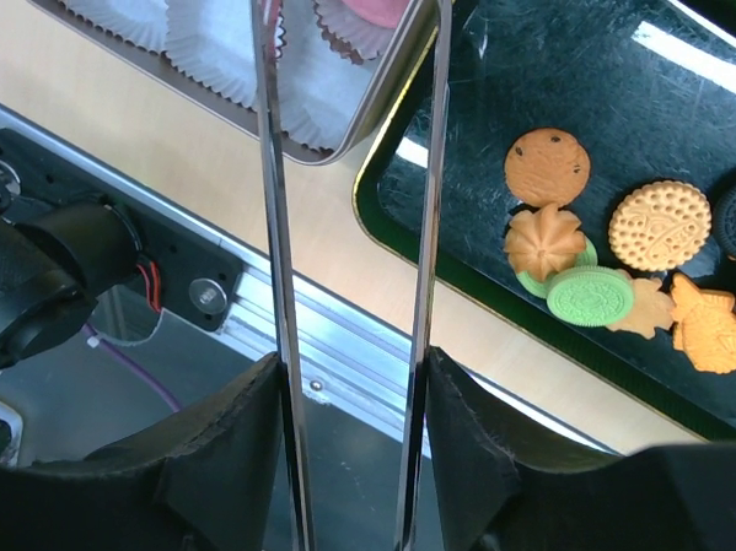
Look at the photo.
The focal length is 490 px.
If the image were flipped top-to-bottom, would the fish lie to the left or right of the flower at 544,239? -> Right
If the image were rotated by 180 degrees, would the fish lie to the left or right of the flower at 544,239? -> Left
